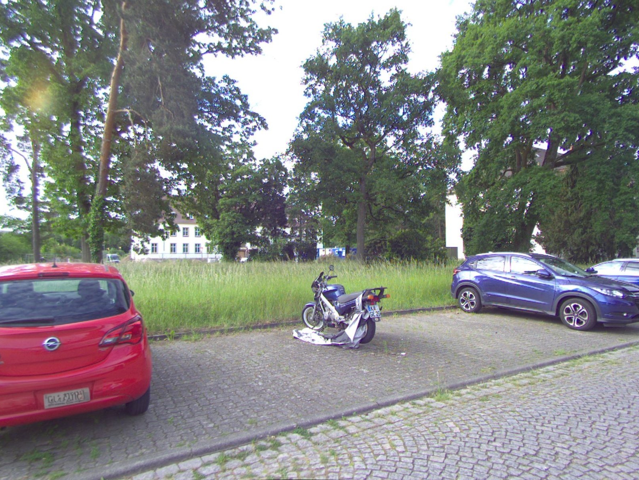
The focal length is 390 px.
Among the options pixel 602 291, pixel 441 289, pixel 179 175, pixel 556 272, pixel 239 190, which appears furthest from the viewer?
pixel 239 190

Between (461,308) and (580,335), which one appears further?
(461,308)

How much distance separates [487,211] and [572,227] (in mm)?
18732

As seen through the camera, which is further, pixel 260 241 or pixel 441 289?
pixel 260 241

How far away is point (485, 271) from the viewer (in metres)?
10.3

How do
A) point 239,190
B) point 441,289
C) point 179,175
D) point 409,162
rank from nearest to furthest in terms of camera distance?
1. point 441,289
2. point 409,162
3. point 179,175
4. point 239,190

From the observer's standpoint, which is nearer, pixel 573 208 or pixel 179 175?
pixel 179 175

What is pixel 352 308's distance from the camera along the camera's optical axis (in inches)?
262

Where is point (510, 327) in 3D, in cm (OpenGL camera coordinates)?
(399, -177, -846)

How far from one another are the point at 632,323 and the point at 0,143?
48.1m

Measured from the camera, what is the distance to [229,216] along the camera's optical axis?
48453 millimetres

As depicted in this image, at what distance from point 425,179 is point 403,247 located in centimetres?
1158

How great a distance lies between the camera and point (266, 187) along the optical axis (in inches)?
2070

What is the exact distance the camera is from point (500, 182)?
28.5m

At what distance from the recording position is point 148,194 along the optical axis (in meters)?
21.8

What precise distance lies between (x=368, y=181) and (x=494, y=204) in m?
9.17

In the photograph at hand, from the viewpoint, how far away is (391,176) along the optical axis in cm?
2620

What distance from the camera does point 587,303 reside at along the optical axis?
333 inches

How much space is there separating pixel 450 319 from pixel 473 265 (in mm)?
2067

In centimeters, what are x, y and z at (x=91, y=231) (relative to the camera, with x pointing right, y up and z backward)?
(-1367, 46, -2290)

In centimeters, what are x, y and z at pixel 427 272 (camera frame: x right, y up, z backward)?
(332, -95, -1227)

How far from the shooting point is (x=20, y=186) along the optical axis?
38.6 m

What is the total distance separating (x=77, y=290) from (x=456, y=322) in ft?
25.3
